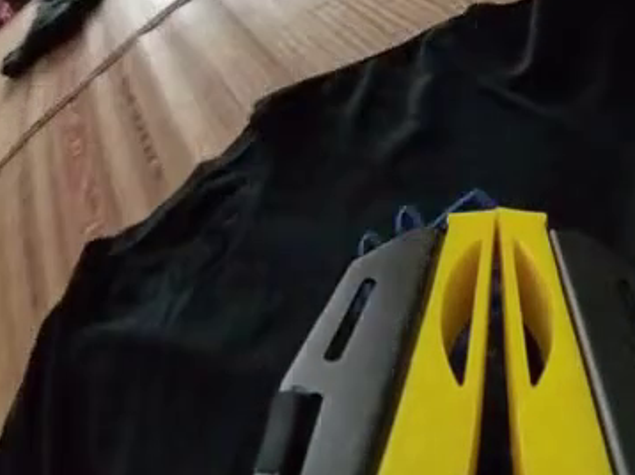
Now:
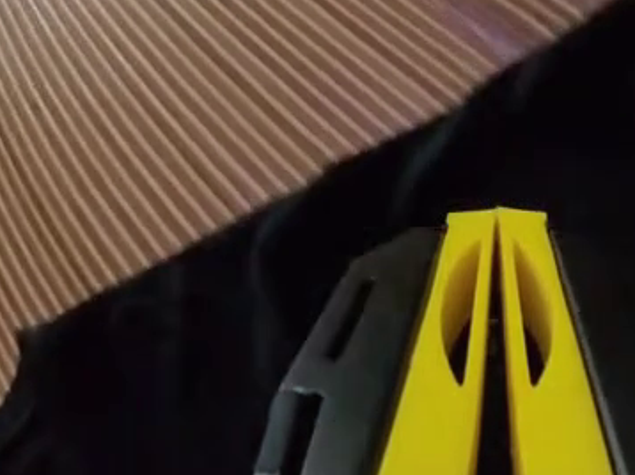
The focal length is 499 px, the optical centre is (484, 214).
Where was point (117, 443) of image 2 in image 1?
[293, 150]
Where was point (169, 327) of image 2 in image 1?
[345, 85]
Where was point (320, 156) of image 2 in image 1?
[447, 5]
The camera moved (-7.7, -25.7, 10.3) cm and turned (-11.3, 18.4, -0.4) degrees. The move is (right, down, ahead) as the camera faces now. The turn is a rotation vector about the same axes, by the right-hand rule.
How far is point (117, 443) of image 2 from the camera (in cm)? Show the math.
Same point in image 1: (293, 150)
Lens distortion: too large to triangulate
Depth by eye ~ 21.6 cm
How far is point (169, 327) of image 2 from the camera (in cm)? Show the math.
Same point in image 1: (345, 85)
Lens distortion: too large to triangulate
Depth by eye ~ 23.8 cm
